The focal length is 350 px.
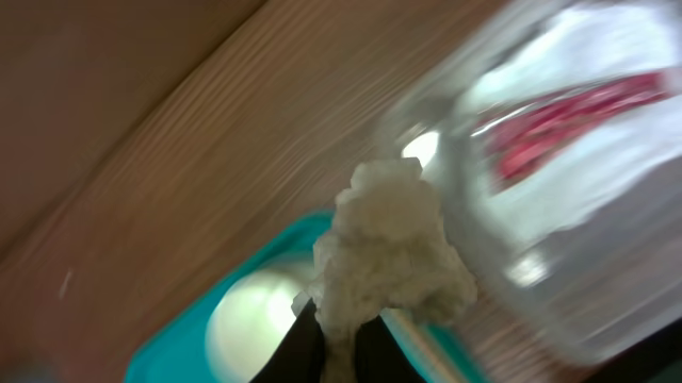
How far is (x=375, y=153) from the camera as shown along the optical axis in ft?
1.031

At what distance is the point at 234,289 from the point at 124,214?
0.204 metres

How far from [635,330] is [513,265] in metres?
0.103

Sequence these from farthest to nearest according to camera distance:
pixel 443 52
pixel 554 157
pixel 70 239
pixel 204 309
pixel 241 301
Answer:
pixel 70 239, pixel 204 309, pixel 443 52, pixel 554 157, pixel 241 301

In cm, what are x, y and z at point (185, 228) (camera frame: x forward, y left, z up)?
(35.5, 15.6, -3.9)

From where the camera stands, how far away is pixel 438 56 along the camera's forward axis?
0.305 metres

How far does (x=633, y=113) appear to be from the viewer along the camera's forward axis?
10.13 inches

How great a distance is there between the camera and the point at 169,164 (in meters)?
0.359

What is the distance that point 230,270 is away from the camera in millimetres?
344

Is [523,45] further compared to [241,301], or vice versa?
[523,45]

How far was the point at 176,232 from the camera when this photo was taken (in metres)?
0.357

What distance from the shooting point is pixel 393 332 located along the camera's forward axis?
0.307m

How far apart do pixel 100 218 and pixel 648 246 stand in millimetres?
517

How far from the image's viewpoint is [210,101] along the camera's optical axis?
35.1 cm

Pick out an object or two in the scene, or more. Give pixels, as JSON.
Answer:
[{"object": "crumpled white paper napkin", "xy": [389, 250]}]

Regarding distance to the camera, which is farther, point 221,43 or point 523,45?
point 221,43

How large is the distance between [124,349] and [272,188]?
243mm

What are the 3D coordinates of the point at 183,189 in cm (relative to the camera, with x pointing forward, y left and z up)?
(35.6, 15.9, 0.0)
